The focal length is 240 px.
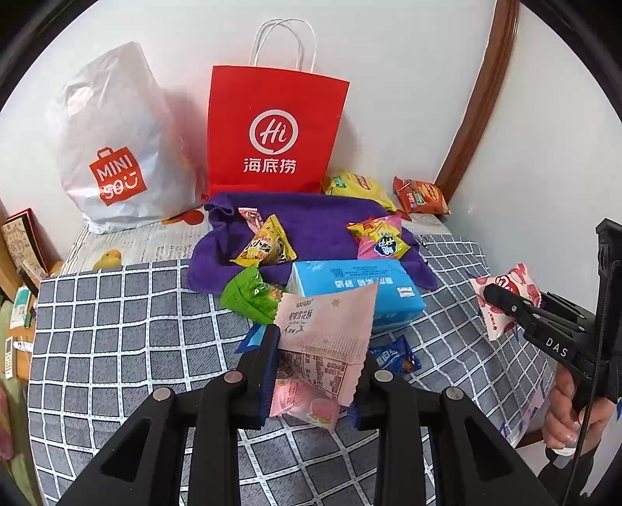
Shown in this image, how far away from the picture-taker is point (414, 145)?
55.5cm

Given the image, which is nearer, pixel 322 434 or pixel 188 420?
pixel 188 420

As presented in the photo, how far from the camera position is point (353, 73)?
37.4 centimetres

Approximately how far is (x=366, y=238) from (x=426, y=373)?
0.733 feet

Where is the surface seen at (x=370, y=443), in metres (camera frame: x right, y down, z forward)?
(0.064, 0.170, 0.184)

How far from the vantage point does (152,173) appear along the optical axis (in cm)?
29.2

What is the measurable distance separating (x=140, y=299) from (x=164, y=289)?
37mm

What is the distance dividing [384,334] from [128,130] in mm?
455

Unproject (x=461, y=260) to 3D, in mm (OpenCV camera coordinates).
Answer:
(357, -21, 465)

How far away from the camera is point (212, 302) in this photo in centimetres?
27.9

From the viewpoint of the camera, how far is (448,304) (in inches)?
13.91

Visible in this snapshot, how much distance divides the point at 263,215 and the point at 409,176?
47.5 centimetres

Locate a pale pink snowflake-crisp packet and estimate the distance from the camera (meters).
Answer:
(327, 335), 0.091 meters

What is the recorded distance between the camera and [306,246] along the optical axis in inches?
15.21

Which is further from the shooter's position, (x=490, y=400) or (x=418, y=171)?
(x=418, y=171)

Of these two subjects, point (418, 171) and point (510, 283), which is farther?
point (418, 171)

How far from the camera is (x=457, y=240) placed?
0.525 meters

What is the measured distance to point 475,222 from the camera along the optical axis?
23.20 inches
